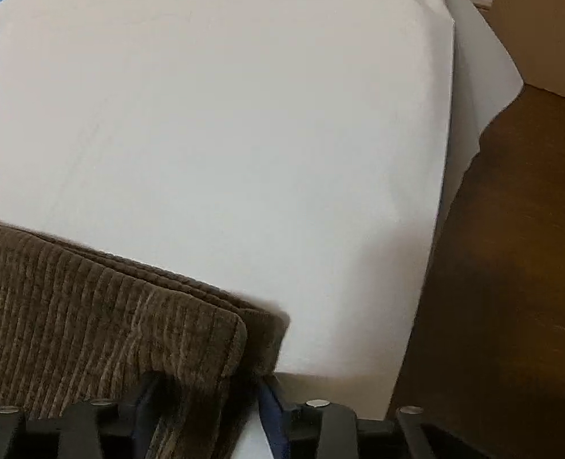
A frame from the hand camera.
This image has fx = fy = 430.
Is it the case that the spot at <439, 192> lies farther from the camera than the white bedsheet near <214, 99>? No.
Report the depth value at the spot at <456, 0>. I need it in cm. 26.8 centimeters.
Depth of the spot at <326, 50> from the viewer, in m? 0.237 meters.
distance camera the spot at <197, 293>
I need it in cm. 17.0 centimeters.
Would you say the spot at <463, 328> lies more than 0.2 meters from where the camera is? Yes.
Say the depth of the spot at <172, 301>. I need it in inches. 6.3 inches.
